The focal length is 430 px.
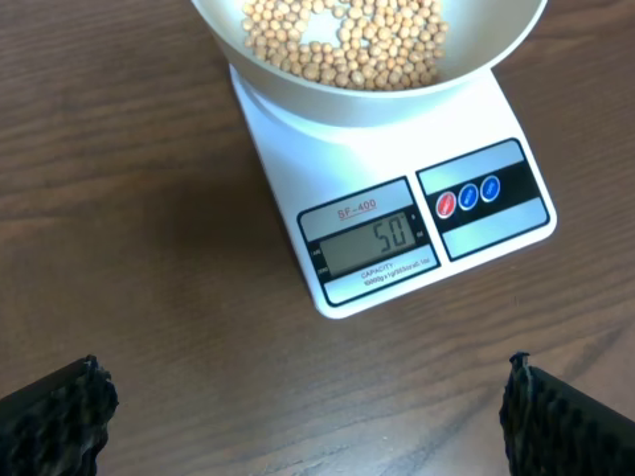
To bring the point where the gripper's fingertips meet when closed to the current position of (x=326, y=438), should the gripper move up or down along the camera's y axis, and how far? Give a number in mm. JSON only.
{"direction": "down", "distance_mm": 74}

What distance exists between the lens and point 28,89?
10.52 inches

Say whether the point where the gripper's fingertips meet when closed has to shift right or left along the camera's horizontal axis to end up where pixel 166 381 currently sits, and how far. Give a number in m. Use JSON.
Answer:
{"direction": "left", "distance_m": 0.080}

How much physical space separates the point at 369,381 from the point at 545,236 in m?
0.132

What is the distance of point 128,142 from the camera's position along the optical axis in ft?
0.863

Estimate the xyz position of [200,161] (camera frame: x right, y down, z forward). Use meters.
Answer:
(-0.072, -0.047, 0.263)

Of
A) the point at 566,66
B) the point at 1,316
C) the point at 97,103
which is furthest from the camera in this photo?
the point at 566,66

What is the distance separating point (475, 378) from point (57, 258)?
0.248 metres

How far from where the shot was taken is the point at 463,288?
0.254m

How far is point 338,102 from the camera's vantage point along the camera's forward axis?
7.23 inches

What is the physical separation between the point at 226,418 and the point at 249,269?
8.2 cm

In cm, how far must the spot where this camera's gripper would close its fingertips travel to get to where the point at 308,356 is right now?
14.8

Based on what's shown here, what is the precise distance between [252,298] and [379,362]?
3.17 inches

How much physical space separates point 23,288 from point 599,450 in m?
0.272

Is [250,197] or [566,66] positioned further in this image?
[566,66]

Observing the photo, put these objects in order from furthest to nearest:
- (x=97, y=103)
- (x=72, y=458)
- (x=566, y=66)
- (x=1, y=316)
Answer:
(x=566, y=66) > (x=97, y=103) > (x=1, y=316) > (x=72, y=458)

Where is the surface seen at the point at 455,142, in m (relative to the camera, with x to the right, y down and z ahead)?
(0.081, -0.056, 0.252)

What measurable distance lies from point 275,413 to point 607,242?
225 millimetres

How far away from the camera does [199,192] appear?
25.8cm

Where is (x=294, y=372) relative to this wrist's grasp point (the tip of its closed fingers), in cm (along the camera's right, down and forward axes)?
(-1.1, 4.0, 14.2)

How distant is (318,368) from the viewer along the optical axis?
23.9cm

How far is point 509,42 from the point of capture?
17.7cm

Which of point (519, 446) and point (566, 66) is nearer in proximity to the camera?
point (519, 446)

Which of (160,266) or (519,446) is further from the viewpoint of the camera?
(160,266)

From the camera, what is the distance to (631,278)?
262 mm

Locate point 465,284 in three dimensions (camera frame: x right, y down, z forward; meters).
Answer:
(0.087, 0.028, 0.255)

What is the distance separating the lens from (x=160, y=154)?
26.2 centimetres
